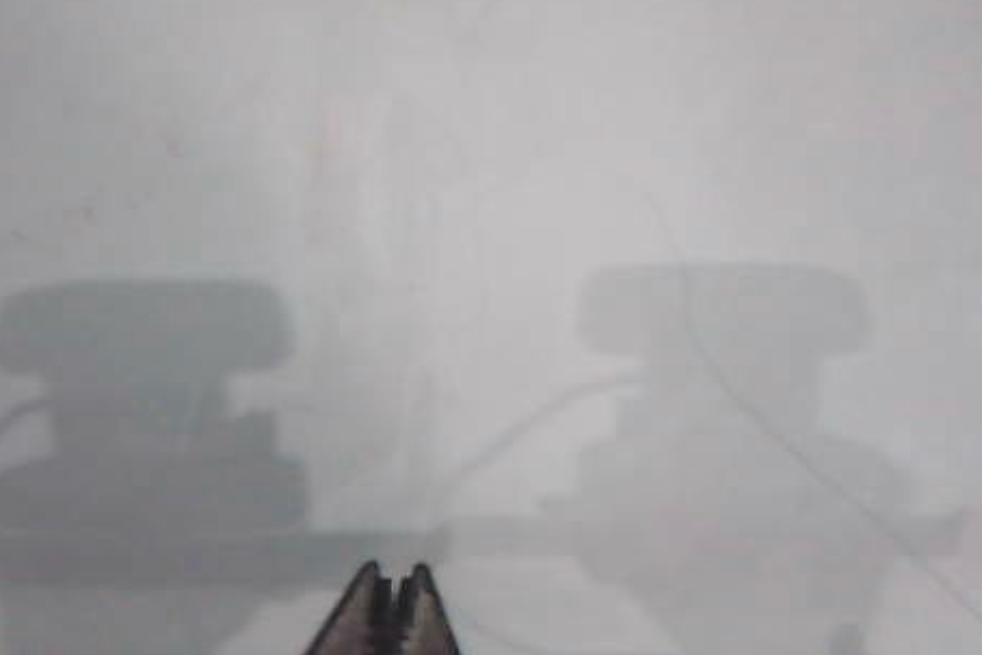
The along-axis distance from the fingertips to the whiteboard at x=572, y=163 works out to 145 millimetres.
Relative to the jaws, the side-to-side position of the whiteboard at x=572, y=163 is 25 millimetres right.
